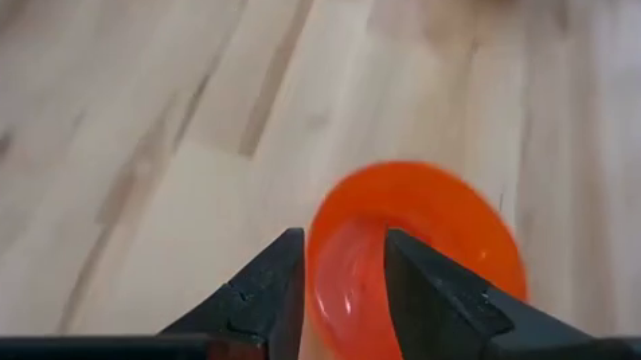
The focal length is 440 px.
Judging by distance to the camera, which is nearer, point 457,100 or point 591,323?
point 591,323

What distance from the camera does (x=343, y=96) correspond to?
0.30 meters

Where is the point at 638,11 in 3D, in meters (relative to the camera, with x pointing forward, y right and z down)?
(0.439, 0.319, -0.169)

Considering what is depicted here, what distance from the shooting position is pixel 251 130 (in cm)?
27.2

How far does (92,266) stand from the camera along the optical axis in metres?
0.22

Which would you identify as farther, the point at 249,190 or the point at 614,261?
the point at 614,261

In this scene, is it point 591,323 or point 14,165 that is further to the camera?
point 591,323

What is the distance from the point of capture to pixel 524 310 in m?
0.07

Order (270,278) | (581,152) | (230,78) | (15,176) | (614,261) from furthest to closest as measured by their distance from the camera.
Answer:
1. (581,152)
2. (614,261)
3. (230,78)
4. (15,176)
5. (270,278)

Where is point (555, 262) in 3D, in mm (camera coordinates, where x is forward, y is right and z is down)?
(296, 157, 55)

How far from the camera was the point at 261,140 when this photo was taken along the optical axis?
0.890ft

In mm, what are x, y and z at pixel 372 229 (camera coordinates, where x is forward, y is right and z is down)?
(266, 31, 30)

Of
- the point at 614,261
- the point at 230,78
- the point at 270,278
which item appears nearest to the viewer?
the point at 270,278

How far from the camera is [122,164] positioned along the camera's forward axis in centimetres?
24.1

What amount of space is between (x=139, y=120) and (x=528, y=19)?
1.113ft

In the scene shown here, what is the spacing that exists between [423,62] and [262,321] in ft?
1.00

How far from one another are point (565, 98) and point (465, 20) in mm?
104

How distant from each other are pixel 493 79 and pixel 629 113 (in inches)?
5.15

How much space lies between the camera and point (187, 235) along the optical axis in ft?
0.78

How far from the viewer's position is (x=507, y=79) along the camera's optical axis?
351 millimetres

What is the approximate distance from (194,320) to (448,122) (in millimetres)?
285

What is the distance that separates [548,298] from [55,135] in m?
0.32

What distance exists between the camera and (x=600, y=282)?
30.0 cm
